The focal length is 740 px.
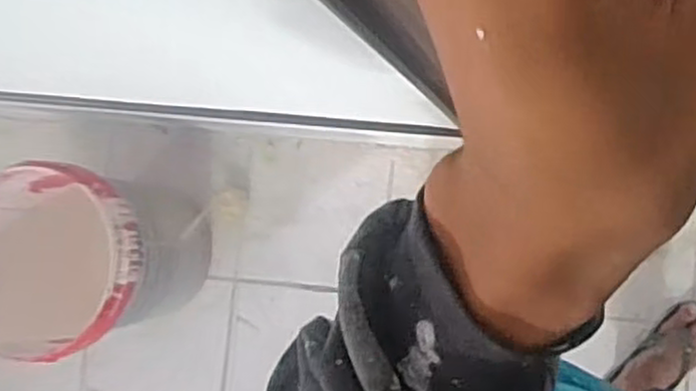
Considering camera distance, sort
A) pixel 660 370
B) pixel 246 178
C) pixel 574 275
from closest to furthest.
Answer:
pixel 574 275, pixel 660 370, pixel 246 178

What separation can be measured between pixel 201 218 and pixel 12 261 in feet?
1.13

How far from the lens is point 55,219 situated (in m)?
1.54

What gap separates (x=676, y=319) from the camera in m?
1.34

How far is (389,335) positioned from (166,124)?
1.56m

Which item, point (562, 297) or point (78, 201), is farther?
point (78, 201)

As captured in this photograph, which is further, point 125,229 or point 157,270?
point 157,270

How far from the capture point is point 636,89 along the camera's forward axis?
121 mm

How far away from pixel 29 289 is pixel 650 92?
1584 millimetres

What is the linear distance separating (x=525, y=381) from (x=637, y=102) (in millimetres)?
113

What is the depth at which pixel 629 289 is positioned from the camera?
144.3 centimetres

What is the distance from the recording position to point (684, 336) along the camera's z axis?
1.33 meters

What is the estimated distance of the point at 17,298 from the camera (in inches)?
60.62

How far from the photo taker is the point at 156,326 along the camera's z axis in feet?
5.39

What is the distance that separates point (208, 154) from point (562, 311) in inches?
60.50

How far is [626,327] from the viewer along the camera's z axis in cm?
145.4

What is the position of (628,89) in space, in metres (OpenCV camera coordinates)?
(0.048, -0.018, 0.121)

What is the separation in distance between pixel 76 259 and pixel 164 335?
23.4 cm

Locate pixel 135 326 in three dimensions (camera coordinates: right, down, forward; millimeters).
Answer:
(-420, 264, 1618)

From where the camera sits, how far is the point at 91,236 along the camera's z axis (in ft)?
5.28

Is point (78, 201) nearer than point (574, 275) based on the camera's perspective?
No

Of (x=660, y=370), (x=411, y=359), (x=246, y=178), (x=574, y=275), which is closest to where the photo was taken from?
(x=574, y=275)

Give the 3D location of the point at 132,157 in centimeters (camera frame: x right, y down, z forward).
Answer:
(-47.7, -9.0, 178.8)
